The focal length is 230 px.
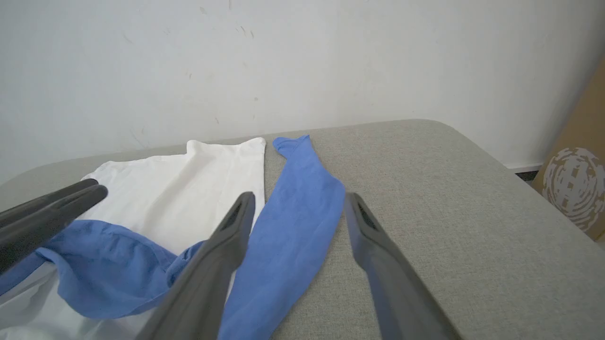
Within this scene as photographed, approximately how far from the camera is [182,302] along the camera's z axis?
0.056 meters

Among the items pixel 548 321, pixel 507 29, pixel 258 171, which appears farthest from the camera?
pixel 507 29

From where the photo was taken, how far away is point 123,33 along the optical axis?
0.504 m

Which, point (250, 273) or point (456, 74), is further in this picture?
point (456, 74)

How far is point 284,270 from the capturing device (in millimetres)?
216

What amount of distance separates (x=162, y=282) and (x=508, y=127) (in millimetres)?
907

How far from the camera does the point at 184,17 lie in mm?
490

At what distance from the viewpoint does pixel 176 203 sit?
0.322 meters

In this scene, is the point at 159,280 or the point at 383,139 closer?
the point at 159,280

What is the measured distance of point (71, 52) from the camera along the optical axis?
20.48 inches

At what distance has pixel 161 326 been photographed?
2.02 inches

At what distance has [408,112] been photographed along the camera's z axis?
2.103 ft

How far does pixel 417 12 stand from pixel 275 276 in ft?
1.945

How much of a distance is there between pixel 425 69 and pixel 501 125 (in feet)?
1.061

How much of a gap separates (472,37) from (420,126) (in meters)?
0.309

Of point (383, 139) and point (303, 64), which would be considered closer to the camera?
point (383, 139)

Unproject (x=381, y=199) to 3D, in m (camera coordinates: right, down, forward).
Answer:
(0.099, 0.037, 0.291)

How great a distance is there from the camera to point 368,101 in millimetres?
617

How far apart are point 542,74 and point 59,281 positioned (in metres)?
1.003

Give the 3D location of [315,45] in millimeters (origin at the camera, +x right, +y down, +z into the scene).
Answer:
(31, -286, 532)

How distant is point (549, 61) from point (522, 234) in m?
0.626

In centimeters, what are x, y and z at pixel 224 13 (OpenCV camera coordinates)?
(-16.5, -33.5, 48.9)

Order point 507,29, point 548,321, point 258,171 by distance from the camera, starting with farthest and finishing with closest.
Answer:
point 507,29
point 258,171
point 548,321
